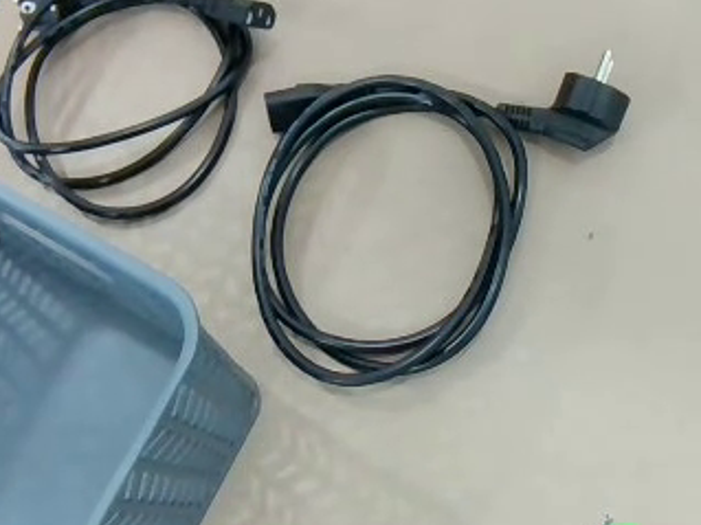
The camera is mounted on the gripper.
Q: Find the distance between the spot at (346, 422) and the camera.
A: 15.2 inches
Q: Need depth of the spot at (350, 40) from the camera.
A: 17.9 inches
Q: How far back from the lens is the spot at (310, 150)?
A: 16.8 inches
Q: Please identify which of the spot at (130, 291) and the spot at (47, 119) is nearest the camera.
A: the spot at (130, 291)
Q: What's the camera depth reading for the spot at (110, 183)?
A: 17.5 inches
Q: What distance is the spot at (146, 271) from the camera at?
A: 11.2 inches
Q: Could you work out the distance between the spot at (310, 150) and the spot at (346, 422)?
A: 5.8 inches
